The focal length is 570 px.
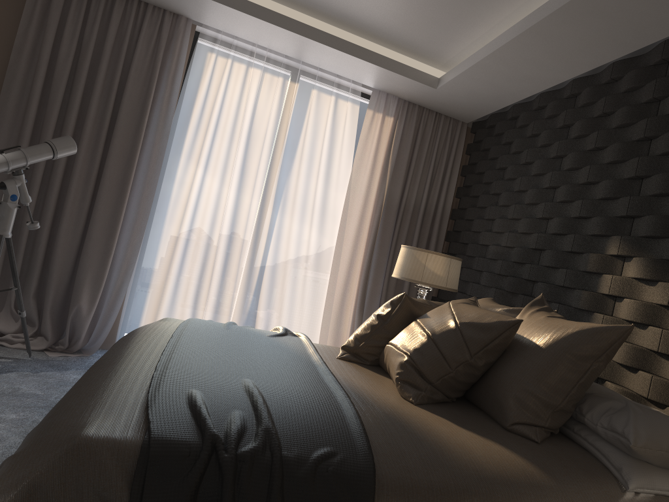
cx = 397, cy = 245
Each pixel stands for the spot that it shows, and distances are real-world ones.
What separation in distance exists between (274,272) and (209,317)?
2.00 feet

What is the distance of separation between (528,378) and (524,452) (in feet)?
1.01

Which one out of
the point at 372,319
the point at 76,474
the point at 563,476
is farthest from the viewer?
the point at 372,319

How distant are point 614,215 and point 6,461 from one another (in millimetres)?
2671

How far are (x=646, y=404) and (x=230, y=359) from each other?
1734 mm

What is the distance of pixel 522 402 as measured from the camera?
80.5 inches

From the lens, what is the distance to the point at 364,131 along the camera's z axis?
4.87 meters

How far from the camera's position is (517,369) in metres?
2.12

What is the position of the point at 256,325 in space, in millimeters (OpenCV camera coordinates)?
(-1143, 651, 4645)

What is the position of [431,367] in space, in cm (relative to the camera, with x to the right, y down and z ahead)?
(13, 46, 219)

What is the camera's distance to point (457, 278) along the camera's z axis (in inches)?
152

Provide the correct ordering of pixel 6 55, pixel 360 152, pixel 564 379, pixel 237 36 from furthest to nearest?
pixel 360 152
pixel 237 36
pixel 6 55
pixel 564 379

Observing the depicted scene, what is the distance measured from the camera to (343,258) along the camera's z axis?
4.86 metres

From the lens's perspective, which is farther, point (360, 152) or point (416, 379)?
point (360, 152)

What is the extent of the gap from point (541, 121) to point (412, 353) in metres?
2.31

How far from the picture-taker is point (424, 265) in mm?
3742

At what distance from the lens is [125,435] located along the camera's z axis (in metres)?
1.35

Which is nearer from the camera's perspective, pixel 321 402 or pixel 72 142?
pixel 321 402

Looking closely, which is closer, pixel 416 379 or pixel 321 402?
pixel 321 402

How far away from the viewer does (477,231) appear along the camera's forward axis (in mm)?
4525

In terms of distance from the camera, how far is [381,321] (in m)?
2.63

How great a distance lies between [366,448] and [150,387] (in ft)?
2.08

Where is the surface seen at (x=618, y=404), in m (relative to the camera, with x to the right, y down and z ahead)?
(0.79, 0.57, 2.07)
